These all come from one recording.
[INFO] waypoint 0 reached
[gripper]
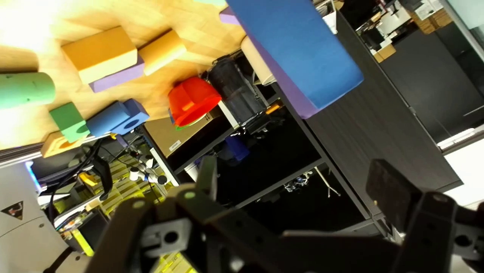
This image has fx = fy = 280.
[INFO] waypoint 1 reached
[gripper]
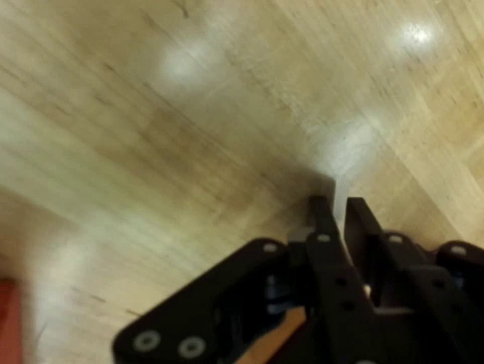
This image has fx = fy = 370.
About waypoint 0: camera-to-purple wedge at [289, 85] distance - 19.4 centimetres
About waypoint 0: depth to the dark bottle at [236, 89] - 75.3 centimetres
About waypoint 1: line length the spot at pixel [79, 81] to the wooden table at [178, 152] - 3.8 centimetres
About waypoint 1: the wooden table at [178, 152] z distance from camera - 13.8 centimetres
